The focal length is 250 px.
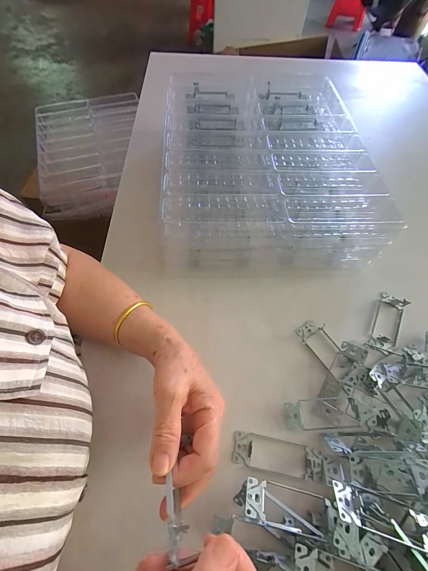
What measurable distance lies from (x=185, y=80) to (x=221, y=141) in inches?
8.03

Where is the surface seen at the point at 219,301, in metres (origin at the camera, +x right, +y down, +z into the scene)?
(0.009, 0.025, 0.409)

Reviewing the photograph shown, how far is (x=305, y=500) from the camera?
284mm

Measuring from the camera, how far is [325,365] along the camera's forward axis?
35.7 centimetres

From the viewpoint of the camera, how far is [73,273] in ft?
1.107

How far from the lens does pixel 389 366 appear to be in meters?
0.354

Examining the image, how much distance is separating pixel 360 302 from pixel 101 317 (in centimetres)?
39.2

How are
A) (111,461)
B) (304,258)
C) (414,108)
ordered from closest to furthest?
(111,461)
(304,258)
(414,108)

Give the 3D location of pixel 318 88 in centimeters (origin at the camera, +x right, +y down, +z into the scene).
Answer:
(21.6, -40.5, 51.8)

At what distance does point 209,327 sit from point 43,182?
0.634 metres

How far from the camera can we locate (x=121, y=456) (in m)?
0.305

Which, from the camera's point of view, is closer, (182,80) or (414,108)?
(182,80)

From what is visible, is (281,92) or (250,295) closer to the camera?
(250,295)

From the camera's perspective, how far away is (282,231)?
0.358 m

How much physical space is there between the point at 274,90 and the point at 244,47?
4.776ft

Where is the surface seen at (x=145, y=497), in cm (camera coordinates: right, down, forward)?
(-7.8, 24.3, 28.9)

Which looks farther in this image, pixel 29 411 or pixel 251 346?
pixel 251 346

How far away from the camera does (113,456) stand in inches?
11.98

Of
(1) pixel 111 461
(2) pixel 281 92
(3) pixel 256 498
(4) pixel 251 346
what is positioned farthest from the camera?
(2) pixel 281 92

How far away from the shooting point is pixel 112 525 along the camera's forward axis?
0.888 ft

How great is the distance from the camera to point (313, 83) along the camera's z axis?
51.6 cm

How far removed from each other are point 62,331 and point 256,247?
0.882 feet

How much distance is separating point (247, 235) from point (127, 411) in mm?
287
